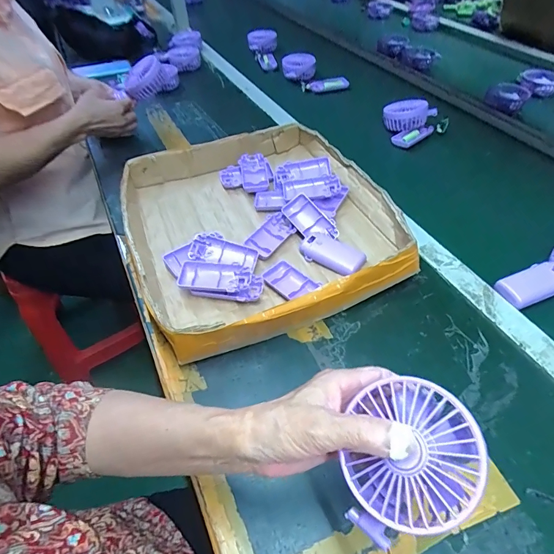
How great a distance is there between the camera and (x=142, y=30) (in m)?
1.187

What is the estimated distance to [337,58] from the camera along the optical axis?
1158 mm

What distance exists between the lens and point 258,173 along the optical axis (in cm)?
69.8

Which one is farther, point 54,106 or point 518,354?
point 54,106

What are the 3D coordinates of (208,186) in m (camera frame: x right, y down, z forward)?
(-0.129, -0.169, 0.707)

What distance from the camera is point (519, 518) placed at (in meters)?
0.343

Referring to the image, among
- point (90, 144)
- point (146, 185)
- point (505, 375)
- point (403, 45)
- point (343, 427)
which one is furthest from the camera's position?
point (403, 45)

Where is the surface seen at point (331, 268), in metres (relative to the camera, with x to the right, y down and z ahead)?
(0.079, -0.012, 0.542)

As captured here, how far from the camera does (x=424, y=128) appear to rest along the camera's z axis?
32.21 inches

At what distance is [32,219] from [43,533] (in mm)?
744

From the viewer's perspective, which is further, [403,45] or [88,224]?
[403,45]

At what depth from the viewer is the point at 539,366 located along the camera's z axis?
1.444 ft

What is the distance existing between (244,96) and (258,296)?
76.2 centimetres

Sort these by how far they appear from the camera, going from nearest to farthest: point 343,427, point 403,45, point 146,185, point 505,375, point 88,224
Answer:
point 343,427, point 505,375, point 146,185, point 88,224, point 403,45

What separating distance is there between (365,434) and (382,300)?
1.008 ft

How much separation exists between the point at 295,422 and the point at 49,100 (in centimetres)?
80.6

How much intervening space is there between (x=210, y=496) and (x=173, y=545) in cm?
10.8

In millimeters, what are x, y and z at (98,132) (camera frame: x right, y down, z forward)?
(-357, -289, 755)

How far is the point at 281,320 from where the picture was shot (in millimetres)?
443

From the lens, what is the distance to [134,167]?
2.185 feet

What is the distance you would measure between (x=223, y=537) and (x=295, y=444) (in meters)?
0.169

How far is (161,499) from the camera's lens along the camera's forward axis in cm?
47.8

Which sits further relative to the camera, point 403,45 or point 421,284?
point 403,45
